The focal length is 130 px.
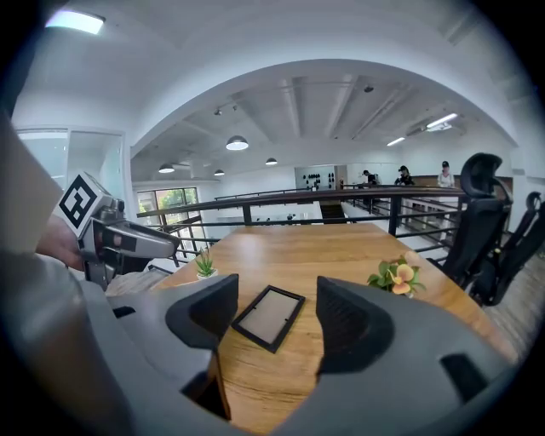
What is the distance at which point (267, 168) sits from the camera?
230.75 inches

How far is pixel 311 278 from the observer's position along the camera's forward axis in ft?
1.195

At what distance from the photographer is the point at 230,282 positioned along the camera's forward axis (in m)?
0.081

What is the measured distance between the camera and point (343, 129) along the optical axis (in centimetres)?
419.6

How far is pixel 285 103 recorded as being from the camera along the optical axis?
295.0 cm

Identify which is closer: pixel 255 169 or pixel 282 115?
pixel 282 115

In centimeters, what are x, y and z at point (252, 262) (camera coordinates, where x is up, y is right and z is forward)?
(-19.2, -8.7, 48.5)

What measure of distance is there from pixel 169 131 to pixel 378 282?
4706 millimetres

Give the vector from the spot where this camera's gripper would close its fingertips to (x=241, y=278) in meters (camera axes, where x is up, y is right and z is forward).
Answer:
(-0.160, -0.102, 0.284)

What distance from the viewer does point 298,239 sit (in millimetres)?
661

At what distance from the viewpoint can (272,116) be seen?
3503 millimetres

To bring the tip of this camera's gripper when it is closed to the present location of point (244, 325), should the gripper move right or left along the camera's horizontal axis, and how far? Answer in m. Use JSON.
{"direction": "left", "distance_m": 0.057}

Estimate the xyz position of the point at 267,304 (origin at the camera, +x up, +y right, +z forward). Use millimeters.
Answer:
(-224, -17, 280)

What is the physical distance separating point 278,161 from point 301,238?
5631 millimetres

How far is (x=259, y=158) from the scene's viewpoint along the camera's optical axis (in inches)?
221.70

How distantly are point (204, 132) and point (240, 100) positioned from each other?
1472mm

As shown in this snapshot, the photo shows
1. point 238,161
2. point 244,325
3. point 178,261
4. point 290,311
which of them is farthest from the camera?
point 238,161

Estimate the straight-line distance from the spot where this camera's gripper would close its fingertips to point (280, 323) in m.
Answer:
0.215

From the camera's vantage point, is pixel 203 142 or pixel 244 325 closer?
pixel 244 325

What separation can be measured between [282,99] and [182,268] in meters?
4.080

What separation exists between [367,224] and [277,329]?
0.847m

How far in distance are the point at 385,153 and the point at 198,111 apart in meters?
7.263

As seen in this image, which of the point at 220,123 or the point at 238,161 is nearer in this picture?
the point at 220,123

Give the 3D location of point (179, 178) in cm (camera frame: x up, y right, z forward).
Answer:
(146.3, -389.0, 445.1)

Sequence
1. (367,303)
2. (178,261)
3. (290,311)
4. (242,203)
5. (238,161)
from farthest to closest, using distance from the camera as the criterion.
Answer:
(238,161) → (178,261) → (242,203) → (290,311) → (367,303)

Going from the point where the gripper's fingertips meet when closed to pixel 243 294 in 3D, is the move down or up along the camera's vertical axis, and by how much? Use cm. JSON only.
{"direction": "down", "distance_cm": 17.3}

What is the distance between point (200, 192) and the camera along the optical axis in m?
6.175
